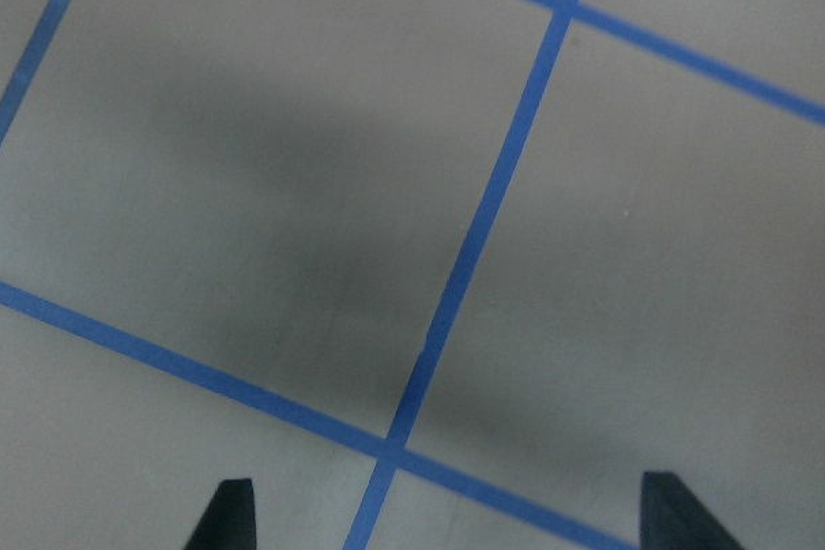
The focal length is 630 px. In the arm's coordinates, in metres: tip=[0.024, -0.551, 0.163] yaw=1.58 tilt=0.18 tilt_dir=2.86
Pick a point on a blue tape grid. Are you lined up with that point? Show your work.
Blue tape grid: at (394, 456)
Going straight down, the gripper lands at: (403, 398)
Gap right in the picture ≈ -0.005 m
Gap up in the picture ≈ -0.030 m
Picture right, in the arm's axes = (cos(yaw), sin(yaw)) = (cos(1.58), sin(1.58)) = (-0.009, 1.000)
Picture up, in the arm's axes = (-sin(yaw), cos(yaw)) = (-1.000, -0.009)
Move = gap right × picture right + gap up × picture up = -0.005 × (-0.009, 1.000) + (-0.030) × (-1.000, -0.009) = (0.030, -0.005) m
New position = tip + move = (0.024, -0.551) + (0.030, -0.005) = (0.054, -0.556) m
Distance to move = √(0.030² + (-0.005)²) = 0.030 m
Lined up (within 0.02 m)? 0.030 ≥ 0.02, so no
